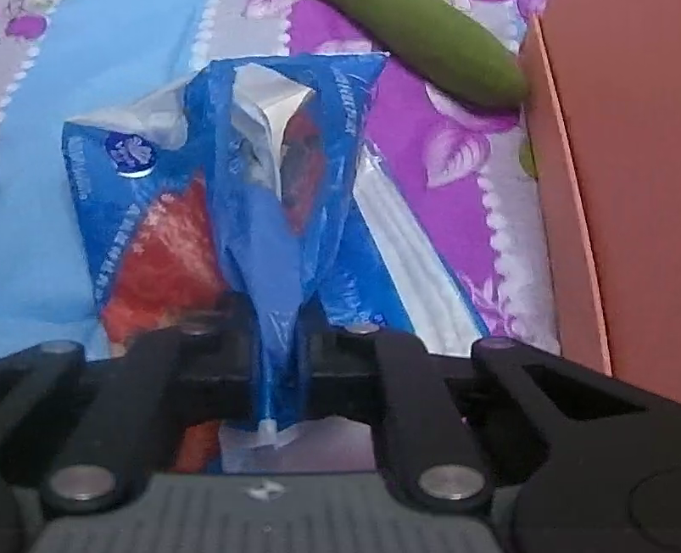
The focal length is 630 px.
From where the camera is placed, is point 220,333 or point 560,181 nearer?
point 220,333

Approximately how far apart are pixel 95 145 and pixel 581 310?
15.5 centimetres

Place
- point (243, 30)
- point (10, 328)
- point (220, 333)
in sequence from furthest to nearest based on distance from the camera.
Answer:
point (243, 30), point (10, 328), point (220, 333)

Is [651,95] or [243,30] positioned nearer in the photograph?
[651,95]

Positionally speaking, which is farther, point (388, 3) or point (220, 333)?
point (388, 3)

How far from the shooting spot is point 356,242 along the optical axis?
148 millimetres

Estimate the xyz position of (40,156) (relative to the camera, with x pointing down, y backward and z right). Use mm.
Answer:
(-42, -213, -112)

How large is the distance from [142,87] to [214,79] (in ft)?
0.351

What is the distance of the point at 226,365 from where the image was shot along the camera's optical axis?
0.322 feet

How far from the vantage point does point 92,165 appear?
17.2 centimetres

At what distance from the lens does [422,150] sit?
0.246 metres

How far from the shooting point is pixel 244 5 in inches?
10.95

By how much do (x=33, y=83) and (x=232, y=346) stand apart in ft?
0.629

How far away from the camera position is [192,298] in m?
0.159

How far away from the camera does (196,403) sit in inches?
3.72

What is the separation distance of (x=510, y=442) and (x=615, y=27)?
158 millimetres

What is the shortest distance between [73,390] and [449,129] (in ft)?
0.667

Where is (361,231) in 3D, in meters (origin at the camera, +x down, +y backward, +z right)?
(-0.011, -0.150, 0.005)

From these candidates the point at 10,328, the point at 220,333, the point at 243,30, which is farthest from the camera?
the point at 243,30

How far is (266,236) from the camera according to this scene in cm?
13.2

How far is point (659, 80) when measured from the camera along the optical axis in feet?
0.495

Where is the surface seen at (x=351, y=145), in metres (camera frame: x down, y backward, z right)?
(-0.031, -0.145, 0.003)

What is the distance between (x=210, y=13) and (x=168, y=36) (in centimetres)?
2.5
